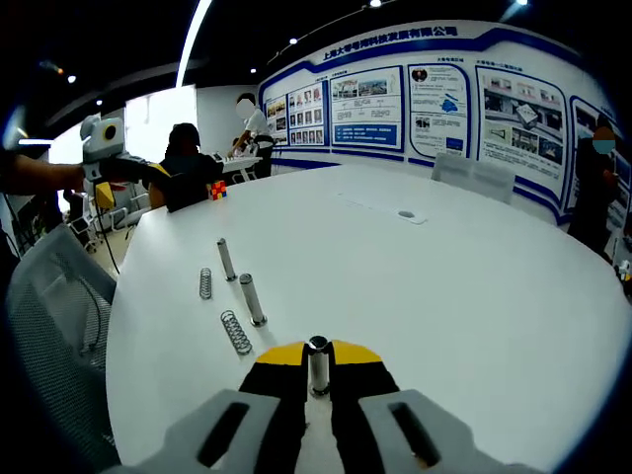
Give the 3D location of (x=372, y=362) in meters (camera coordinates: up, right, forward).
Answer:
(-0.051, 0.023, 0.078)

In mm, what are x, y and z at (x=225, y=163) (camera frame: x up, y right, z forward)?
(894, -1033, 2013)

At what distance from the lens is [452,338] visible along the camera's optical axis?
16.1cm

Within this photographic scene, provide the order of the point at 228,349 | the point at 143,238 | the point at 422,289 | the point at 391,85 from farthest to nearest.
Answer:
the point at 391,85
the point at 143,238
the point at 422,289
the point at 228,349

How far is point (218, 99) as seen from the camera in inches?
134.51

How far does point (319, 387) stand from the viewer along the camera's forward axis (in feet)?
0.412

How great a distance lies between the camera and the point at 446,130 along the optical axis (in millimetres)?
1537

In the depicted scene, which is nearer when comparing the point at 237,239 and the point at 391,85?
the point at 237,239

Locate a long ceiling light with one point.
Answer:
(190, 41)

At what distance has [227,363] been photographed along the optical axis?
0.150 m

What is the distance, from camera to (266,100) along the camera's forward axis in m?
3.712

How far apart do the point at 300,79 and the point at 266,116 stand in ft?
4.836

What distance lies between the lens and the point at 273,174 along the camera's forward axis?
14.534ft

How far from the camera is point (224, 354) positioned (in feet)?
0.523

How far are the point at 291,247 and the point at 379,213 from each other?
0.753 ft

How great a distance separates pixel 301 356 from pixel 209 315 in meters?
0.166

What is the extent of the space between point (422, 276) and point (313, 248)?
16.8 centimetres

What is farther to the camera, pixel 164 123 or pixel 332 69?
pixel 164 123
